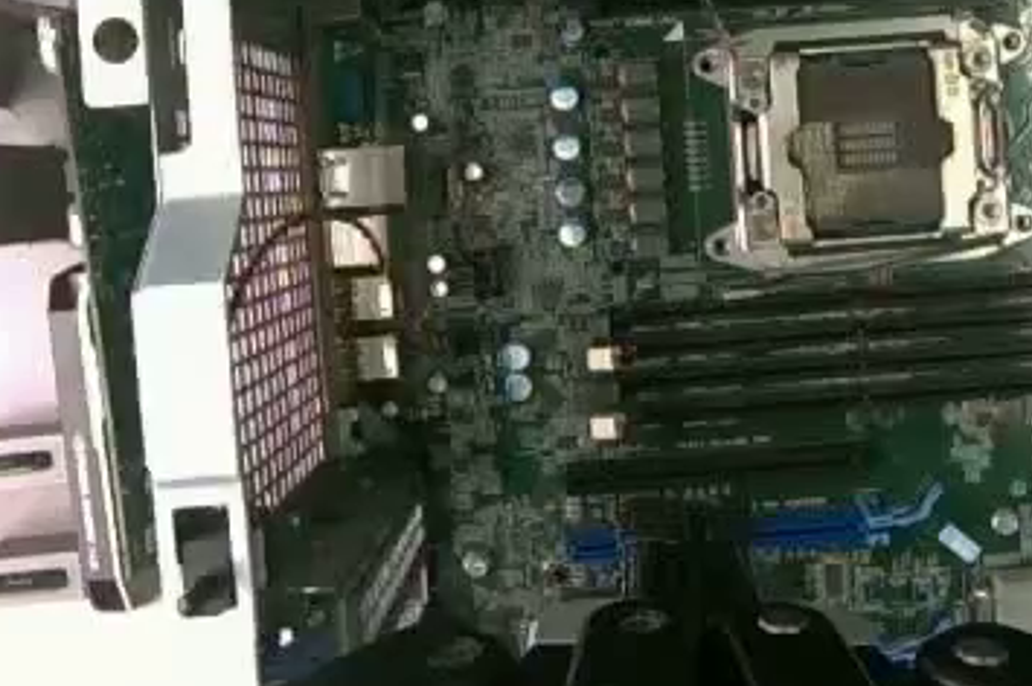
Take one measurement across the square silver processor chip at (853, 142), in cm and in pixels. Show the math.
True span ≈ 8.3 cm
Edges: (733, 151), (1000, 133)
Apparent span = sqrt((1000 - 733)^2 + (151 - 133)^2) = 268 px
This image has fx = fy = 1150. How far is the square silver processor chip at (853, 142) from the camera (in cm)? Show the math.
Depth = focal length * true span / apparent span = 1150 * 8.3 / 268 = 35.6 cm
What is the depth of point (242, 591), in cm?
20.6
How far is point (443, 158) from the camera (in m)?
0.35
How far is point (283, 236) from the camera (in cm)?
28.6
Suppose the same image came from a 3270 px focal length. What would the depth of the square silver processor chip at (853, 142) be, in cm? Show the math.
Depth = focal length * true span / apparent span = 3270 * 8.3 / 268 = 101.3 cm
